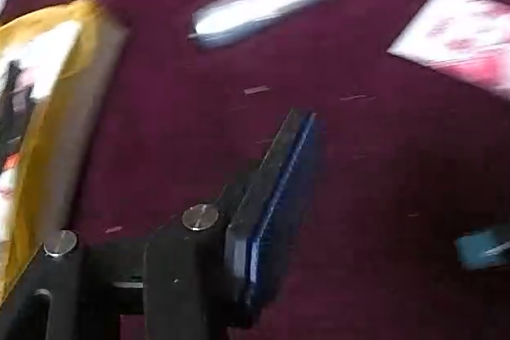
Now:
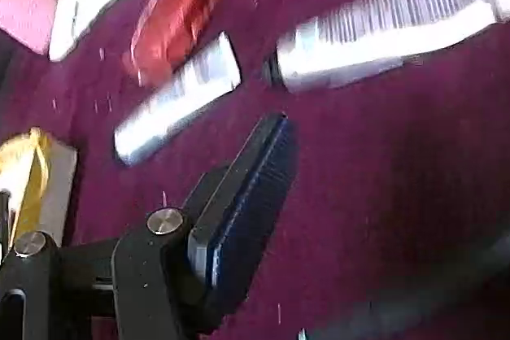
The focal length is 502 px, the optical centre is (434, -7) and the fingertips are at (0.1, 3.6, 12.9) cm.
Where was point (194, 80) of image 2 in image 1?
out of view
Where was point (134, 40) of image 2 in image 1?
out of view
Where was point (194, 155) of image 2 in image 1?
[299, 44]
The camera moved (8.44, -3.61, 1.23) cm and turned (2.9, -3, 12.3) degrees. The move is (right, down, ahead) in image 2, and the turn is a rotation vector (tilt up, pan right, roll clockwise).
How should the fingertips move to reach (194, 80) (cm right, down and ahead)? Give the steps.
Same point in image 1: out of view, so can't triangulate
Depth by eye ≈ 25.9 cm
Right of the camera ≈ -13.6 cm
Down from the camera ≈ 5.0 cm
From the fingertips = (right, down, depth) - fingertips = (-13.6, 5.0, 25.9) - (0.1, 3.6, 12.9) = (-13.7, 1.4, 13.0) cm
Would closing now pinch that exact spot? no
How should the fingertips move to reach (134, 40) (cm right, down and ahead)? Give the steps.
Same point in image 1: out of view, so can't triangulate
Depth by eye ≈ 29.7 cm
Right of the camera ≈ -20.4 cm
Down from the camera ≈ 3.2 cm
From the fingertips = (right, down, depth) - fingertips = (-20.4, 3.2, 29.7) - (0.1, 3.6, 12.9) = (-20.5, -0.4, 16.8) cm
Would closing now pinch that exact spot? no
